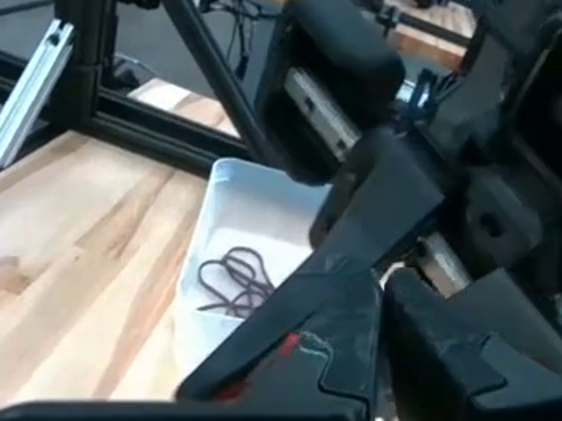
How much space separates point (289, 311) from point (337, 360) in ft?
0.173

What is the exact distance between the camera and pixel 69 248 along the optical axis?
41.5 cm

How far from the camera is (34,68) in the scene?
486 millimetres

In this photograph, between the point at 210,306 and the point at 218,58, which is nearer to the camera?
the point at 210,306

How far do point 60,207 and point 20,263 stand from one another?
0.072 m

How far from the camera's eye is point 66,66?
1.694ft

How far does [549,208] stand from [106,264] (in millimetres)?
351

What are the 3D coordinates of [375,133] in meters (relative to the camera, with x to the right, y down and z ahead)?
(0.025, -0.020, 0.136)

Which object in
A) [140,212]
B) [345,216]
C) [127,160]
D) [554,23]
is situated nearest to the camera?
[554,23]

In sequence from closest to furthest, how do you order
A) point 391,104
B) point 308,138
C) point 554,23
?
1. point 554,23
2. point 391,104
3. point 308,138

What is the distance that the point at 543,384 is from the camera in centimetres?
5.9

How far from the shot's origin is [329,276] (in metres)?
0.123

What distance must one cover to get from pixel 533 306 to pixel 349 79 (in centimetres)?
9.1

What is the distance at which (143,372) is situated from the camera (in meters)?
0.342

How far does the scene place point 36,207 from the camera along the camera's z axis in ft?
1.458

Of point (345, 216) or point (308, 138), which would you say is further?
point (308, 138)

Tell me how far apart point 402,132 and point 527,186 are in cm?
3.8

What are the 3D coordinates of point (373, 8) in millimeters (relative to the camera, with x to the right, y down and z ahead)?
(265, -572, 1447)

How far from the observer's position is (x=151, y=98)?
648 mm

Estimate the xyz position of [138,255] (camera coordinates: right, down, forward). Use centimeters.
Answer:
(-11.1, 3.5, 42.8)

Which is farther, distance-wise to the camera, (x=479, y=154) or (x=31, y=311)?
(x=31, y=311)

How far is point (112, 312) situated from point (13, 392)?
79 millimetres

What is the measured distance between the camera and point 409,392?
0.083 m
